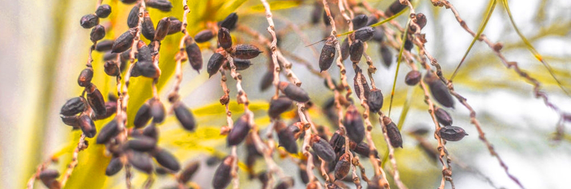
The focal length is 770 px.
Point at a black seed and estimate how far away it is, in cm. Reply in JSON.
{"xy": [354, 125], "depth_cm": 30.9}
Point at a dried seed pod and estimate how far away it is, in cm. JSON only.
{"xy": [193, 54], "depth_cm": 31.0}
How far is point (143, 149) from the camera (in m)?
0.27
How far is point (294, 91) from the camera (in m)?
0.30
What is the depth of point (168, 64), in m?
0.39
